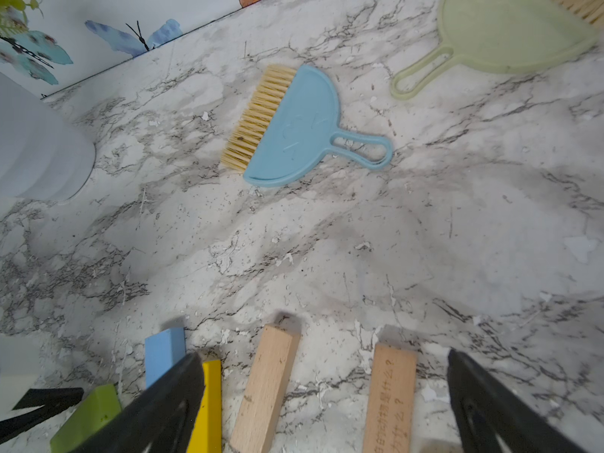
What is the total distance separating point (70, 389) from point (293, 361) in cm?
19.3

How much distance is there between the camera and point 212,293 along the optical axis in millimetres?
229

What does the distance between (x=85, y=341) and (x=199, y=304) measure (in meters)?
0.141

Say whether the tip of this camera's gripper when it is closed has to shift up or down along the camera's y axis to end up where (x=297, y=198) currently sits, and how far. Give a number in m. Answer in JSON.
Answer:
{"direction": "up", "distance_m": 0.073}

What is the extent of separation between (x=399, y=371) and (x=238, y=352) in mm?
124

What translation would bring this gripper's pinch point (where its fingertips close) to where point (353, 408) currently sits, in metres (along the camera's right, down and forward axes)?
(0.028, 0.061, 0.070)

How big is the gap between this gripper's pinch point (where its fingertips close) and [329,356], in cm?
9.2

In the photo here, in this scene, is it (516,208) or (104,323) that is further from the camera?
(104,323)

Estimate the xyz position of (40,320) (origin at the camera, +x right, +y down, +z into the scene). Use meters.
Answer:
(-0.294, 0.099, 0.307)

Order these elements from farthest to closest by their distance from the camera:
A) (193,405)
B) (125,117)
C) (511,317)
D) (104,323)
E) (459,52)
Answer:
(125,117), (104,323), (459,52), (511,317), (193,405)

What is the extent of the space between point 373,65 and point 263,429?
0.285m

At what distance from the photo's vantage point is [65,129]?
0.326 m

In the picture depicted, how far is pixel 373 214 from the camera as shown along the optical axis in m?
0.192

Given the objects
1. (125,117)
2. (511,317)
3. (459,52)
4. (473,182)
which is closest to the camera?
(511,317)

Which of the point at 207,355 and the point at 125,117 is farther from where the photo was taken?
the point at 125,117

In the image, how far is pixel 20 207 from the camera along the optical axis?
39.6 centimetres

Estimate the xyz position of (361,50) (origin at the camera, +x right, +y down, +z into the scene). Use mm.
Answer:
(57, -157, 238)

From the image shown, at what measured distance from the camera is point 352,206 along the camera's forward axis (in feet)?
0.655

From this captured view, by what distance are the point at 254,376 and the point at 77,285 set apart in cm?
24.9

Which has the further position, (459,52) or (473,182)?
(459,52)

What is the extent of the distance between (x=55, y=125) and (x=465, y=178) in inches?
17.05

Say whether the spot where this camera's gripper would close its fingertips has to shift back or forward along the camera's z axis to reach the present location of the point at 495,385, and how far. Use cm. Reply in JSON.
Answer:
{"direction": "back", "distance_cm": 2.3}

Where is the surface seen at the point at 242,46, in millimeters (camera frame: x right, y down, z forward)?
(-70, -202, 308)

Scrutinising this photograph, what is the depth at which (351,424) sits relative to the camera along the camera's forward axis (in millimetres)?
163

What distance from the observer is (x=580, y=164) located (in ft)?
0.486

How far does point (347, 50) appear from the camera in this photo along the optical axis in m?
0.245

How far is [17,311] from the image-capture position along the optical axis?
0.329m
